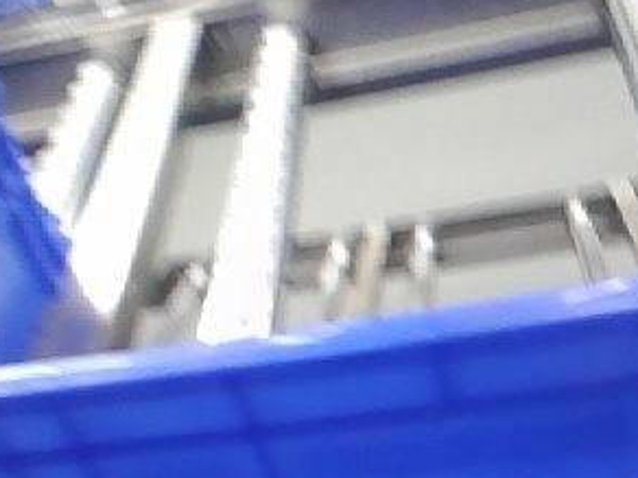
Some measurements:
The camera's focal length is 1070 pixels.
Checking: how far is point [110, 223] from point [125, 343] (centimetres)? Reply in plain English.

The 3D distance between point [110, 223] and point [125, 343] comes to 11.5 cm.

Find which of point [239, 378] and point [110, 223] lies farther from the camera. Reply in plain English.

Of point [239, 378] and point [110, 223], the camera is farther from point [110, 223].

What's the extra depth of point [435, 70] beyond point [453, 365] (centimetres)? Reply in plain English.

From the camera, point [435, 70] is more distant than point [453, 365] by 64.0 cm.

